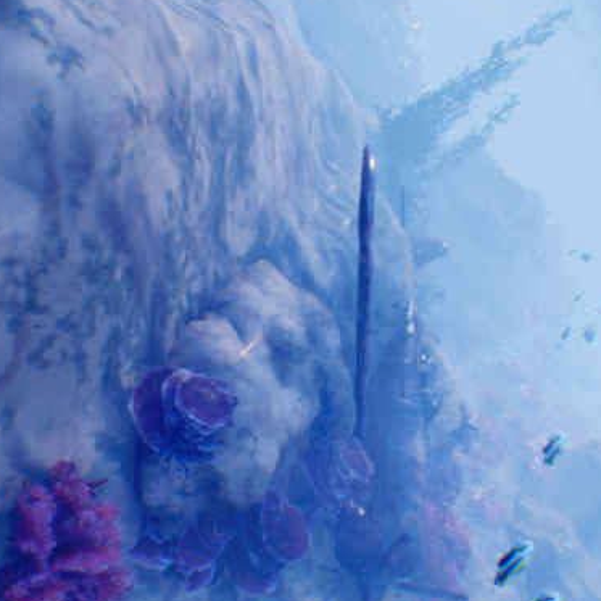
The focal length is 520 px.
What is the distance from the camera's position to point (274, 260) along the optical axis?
31.4 ft

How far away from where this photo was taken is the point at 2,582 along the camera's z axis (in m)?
4.58

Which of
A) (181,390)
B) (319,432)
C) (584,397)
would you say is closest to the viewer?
(181,390)

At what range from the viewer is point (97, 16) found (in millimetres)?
4692

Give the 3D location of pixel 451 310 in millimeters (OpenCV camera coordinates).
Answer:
(7130, 430, 23553)

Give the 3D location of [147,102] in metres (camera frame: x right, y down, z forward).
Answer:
(-1.48, -1.95, 5.14)

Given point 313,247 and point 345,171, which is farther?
point 345,171

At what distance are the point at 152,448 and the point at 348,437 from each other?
13.1 ft

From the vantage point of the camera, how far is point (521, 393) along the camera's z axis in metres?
23.8

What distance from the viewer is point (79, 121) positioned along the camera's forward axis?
4.49m

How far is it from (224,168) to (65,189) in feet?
9.63

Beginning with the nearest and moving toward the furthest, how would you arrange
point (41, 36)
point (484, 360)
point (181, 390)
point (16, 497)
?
point (41, 36), point (16, 497), point (181, 390), point (484, 360)

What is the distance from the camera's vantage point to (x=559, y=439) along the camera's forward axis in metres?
6.90

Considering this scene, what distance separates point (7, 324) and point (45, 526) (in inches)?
70.9

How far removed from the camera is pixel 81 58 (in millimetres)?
4488

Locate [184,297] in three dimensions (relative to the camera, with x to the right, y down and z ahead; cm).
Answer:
(-154, -5, 716)

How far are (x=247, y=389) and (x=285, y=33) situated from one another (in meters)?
6.72

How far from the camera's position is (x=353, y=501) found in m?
9.36

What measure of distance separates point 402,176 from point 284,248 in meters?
11.5

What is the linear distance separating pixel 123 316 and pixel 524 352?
25.2 m

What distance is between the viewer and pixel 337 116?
44.5ft

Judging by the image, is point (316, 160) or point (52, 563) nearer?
point (52, 563)

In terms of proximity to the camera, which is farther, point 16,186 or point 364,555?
point 364,555
